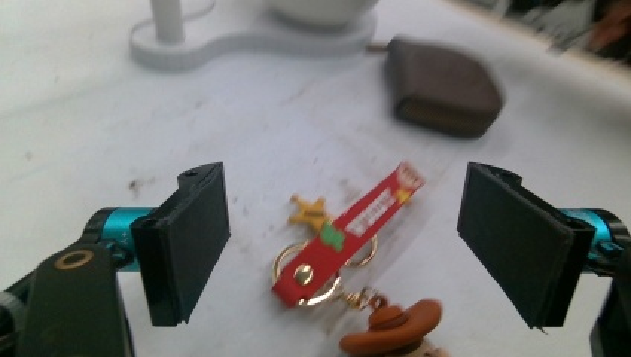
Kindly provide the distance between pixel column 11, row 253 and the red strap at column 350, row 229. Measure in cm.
15.6 cm
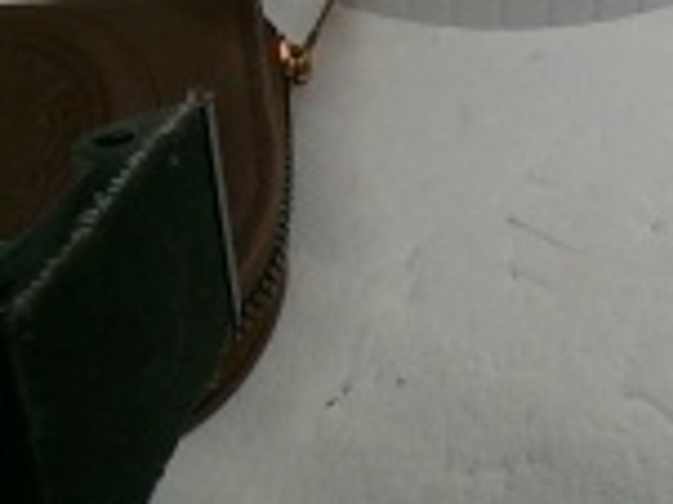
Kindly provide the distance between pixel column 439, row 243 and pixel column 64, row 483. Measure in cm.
10.3 cm
